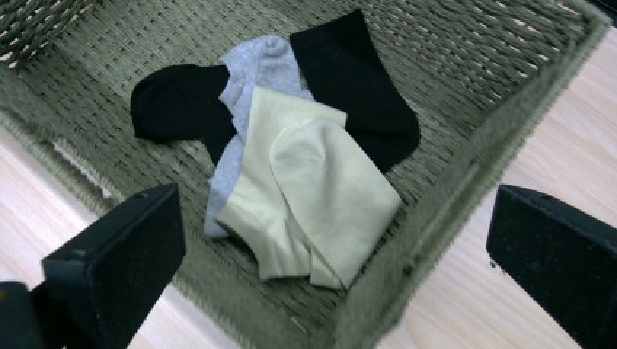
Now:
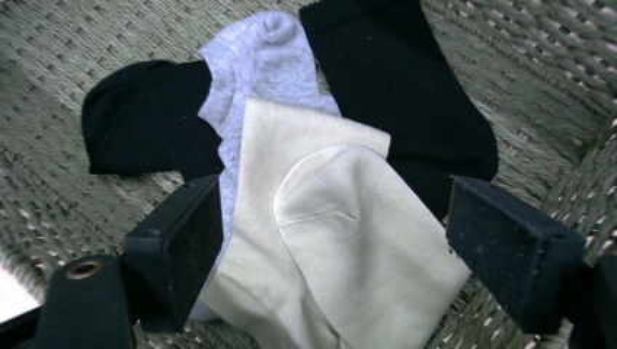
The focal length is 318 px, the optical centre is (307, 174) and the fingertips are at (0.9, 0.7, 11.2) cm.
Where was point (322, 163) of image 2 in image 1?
[302, 126]
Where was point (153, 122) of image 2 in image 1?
[184, 104]
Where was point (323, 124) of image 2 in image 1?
[303, 104]
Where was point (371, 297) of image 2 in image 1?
[333, 217]
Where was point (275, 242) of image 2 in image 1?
[269, 177]
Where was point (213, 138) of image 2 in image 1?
[227, 115]
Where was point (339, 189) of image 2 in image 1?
[313, 144]
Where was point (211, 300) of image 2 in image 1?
[224, 218]
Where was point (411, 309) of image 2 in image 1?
[359, 227]
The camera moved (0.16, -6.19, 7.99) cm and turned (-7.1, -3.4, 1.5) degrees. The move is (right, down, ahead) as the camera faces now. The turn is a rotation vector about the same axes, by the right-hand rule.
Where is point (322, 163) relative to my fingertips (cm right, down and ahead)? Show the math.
Match in image 1: (302, 126)
Lens distortion: small
Corrected for the turn = (302, 126) rotated by (7.1, 3.4, -1.5) degrees = (319, 85)
Shift in y = 85 − 163 = -78 px
Pixels from centre = 85 − 174 = -89 px
Depth = (focal length × move down − pixels from centre × move ahead) / shift = (318 × (-6.19) − (-89) × 7.99) / (-78) = (-1968.42 − (-711.11)) / (-78) = -1257.31 / (-78) = 16.1 cm
Right of the camera = (x − centre x) × depth / focal length = (322 − 307) × 16.1 / 318 = 0.8 cm
Down from the camera = (y − centre y) × depth / focal length = (163 − 174) × 16.1 / 318 = -0.6 cm
Offset = (right, down, depth) − fingertips = (0.8, -0.6, 16.1) − (0.9, 0.7, 11.2) = (-0.1, -1.3, 4.9) cm
Between the fingers? no
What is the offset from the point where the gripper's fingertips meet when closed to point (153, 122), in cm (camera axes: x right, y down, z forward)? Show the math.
Match in image 1: (184, 104)
Lens distortion: small
Corrected for the turn = (184, 104) rotated by (7.1, 3.4, -1.5) degrees = (199, 66)
Shift in y = 66 − 122 = -56 px
Pixels from centre = 66 − 174 = -108 px
Depth = (focal length × move down − pixels from centre × move ahead) / shift = (318 × (-6.19) − (-108) × 7.99) / (-56) = (-1968.42 − (-862.92)) / (-56) = -1105.5 / (-56) = 19.7 cm
Right of the camera = (x − centre x) × depth / focal length = (153 − 307) × 19.7 / 318 = -9.5 cm
Down from the camera = (y − centre y) × depth / focal length = (122 − 174) × 19.7 / 318 = -3.2 cm
Offset = (right, down, depth) − fingertips = (-9.5, -3.2, 19.7) − (0.9, 0.7, 11.2) = (-10.4, -3.9, 8.5) cm
Between the fingers? no
